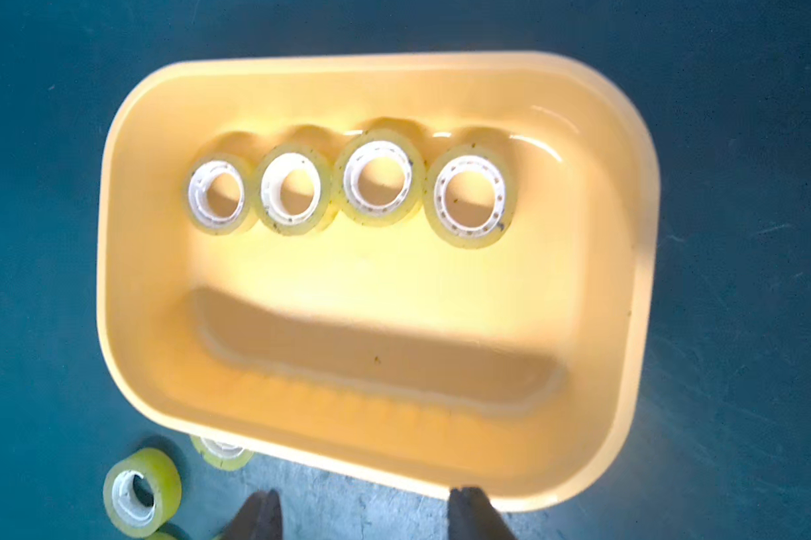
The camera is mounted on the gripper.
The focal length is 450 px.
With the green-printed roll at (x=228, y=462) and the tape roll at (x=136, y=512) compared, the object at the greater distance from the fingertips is the tape roll.
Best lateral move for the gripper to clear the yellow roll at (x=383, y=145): left.
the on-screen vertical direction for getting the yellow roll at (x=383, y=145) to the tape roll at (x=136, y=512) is down
